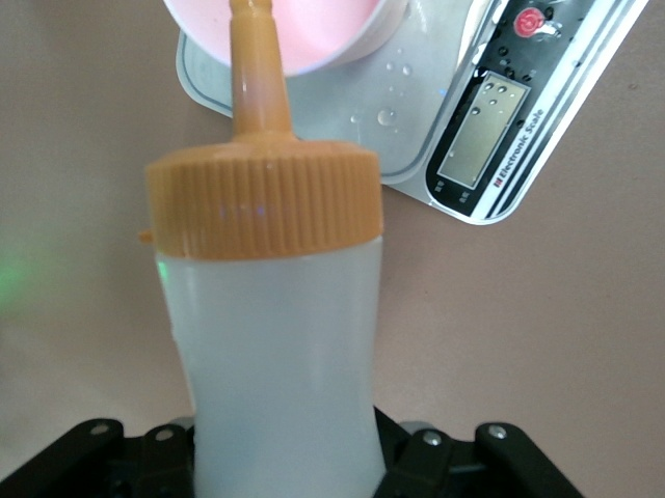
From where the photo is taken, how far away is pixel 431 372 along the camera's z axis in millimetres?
286

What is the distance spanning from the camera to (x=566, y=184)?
0.709ft

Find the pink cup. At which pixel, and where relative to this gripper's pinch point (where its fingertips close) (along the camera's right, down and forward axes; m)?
(301,36), offset (-0.005, -0.159, 0.021)

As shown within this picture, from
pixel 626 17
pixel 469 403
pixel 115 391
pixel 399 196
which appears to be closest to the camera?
pixel 626 17

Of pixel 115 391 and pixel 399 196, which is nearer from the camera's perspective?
pixel 399 196

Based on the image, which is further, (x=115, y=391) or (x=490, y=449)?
(x=115, y=391)

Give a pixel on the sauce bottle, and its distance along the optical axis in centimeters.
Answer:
(274,363), 7.4 centimeters

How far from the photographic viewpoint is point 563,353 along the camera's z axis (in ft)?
0.827

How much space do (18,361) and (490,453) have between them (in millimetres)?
526

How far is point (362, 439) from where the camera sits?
0.088m

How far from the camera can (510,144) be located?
0.653 ft

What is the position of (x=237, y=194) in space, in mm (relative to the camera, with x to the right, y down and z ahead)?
(-16, -9, 66)

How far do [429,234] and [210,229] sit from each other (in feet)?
0.650

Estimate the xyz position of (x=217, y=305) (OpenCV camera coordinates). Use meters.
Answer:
(-0.021, 0.010, 0.072)

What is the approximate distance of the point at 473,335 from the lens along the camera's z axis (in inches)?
10.47

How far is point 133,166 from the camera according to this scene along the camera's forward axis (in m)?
0.298

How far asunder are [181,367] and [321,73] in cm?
28.9

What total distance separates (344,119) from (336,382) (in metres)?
0.154

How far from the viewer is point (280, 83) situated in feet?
0.278
